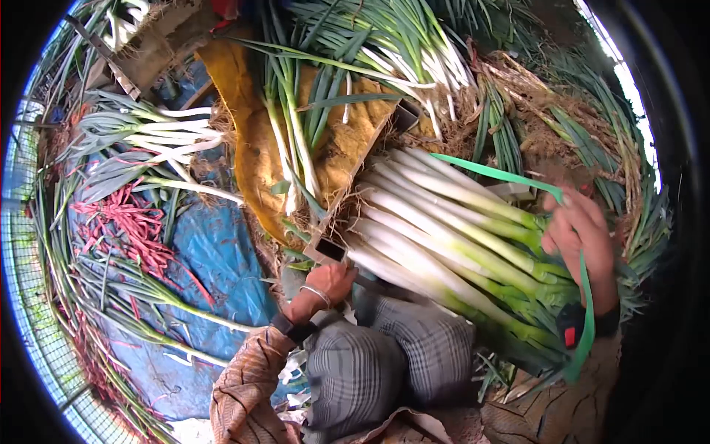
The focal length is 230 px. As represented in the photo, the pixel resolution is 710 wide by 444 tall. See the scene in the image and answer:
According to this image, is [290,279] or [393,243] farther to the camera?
[290,279]

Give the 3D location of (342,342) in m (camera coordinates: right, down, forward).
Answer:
(-0.009, 0.140, 0.225)

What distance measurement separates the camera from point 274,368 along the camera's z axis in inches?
10.30

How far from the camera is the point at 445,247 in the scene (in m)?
0.319

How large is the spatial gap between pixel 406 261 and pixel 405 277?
0.032m

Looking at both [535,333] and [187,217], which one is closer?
[535,333]

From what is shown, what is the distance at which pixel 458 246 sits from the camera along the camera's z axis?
314 mm

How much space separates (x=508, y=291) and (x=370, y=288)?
0.272 meters

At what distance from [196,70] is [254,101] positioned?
32.5cm

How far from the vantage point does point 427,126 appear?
2.308 ft

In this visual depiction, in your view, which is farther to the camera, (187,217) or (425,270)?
(187,217)

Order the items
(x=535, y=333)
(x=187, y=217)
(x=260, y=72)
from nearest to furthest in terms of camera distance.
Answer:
(x=535, y=333)
(x=187, y=217)
(x=260, y=72)

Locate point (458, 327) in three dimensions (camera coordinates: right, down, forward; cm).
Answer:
(12.3, 12.5, 21.4)

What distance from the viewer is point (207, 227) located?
1.833 feet

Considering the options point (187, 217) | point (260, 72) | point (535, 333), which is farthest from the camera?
point (260, 72)

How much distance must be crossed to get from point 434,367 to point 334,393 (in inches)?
4.46

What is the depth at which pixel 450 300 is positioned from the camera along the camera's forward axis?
0.344m

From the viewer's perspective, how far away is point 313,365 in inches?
8.99

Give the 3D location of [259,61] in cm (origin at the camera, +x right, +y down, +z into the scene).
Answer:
(-31.8, -54.5, 61.5)

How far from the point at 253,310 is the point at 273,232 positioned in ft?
0.783

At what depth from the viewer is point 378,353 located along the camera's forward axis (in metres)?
0.206

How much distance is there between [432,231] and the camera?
1.049 feet

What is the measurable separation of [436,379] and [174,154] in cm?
79.1
